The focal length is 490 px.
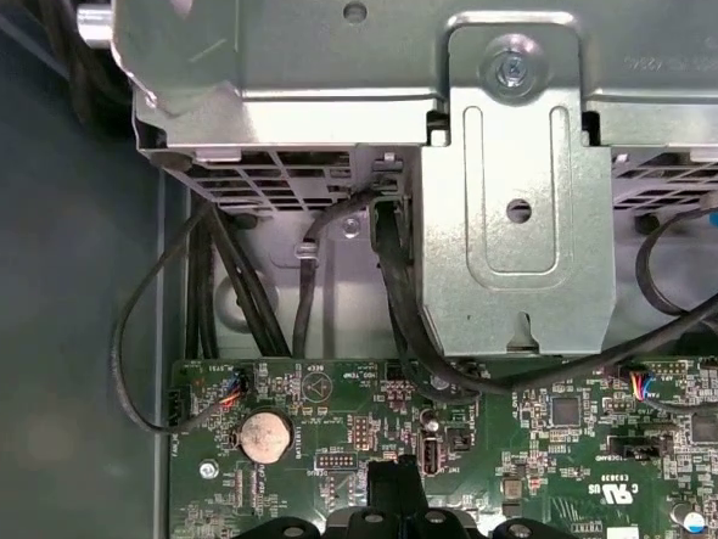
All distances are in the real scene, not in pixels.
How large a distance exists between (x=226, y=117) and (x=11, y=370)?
0.263 feet

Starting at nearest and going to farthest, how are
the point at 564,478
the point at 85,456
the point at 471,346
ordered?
the point at 471,346 → the point at 85,456 → the point at 564,478

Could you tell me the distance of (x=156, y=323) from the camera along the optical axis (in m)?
0.191

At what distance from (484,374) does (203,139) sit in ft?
0.459

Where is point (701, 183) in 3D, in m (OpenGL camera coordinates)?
(0.116, 0.029, -0.161)

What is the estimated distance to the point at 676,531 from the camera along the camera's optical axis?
191 millimetres

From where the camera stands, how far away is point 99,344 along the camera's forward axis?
5.94 inches

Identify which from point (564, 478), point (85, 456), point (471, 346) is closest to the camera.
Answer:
point (471, 346)

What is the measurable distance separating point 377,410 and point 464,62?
0.439 ft

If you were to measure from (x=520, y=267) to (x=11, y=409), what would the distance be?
0.127 m

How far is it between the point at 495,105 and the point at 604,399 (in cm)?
13.8

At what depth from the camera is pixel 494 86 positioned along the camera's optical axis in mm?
123

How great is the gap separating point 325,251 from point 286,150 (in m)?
0.090

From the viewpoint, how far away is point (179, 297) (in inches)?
8.32

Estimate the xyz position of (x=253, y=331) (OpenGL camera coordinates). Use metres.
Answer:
(-0.045, -0.027, -0.208)

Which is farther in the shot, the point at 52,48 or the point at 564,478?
the point at 564,478

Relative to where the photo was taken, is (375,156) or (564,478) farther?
(564,478)

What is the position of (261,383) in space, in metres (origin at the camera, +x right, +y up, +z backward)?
(-0.040, -0.047, -0.198)

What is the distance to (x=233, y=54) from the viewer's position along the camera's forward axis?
0.117m

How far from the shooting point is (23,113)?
0.397 ft

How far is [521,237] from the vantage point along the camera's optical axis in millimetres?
119

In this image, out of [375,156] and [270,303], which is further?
[270,303]

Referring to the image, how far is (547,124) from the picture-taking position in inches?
4.79
